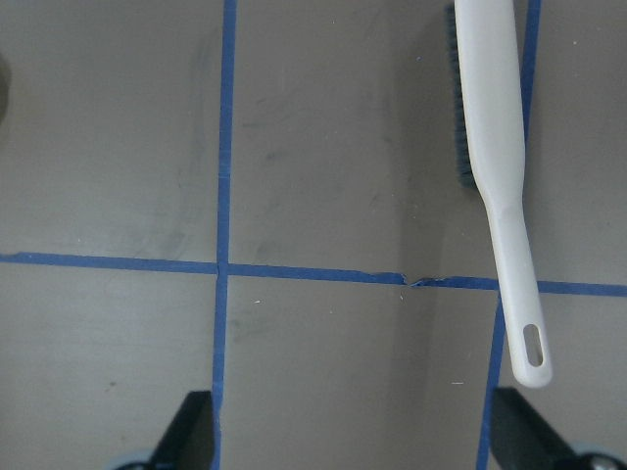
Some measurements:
What's the physical length of the brush handle located at (527, 343)? Tell me briefly.
Answer: around 12.2 cm
In this picture, how far from the camera is the brush handle located at (527, 343)? Tell me briefly.
Answer: Close to 30.2 cm.
